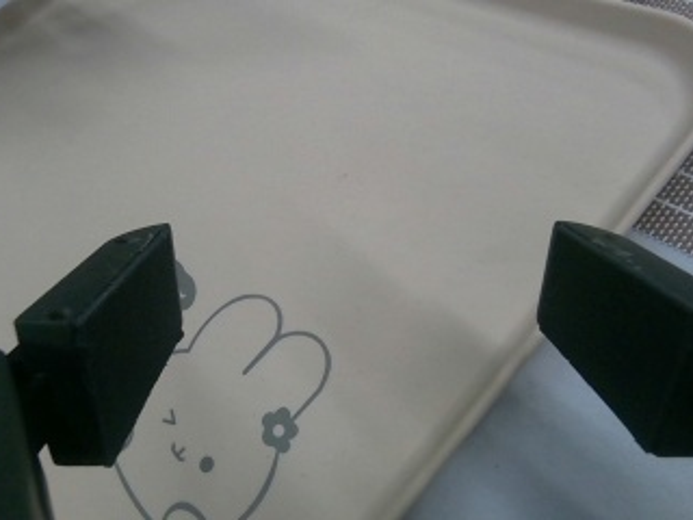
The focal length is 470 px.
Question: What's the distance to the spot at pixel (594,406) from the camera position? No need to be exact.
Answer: The camera depth at the spot at pixel (594,406) is 12 cm.

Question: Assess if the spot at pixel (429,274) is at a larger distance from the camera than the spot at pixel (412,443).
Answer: yes

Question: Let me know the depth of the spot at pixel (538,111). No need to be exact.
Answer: In camera coordinates, the spot at pixel (538,111) has a depth of 17 cm.

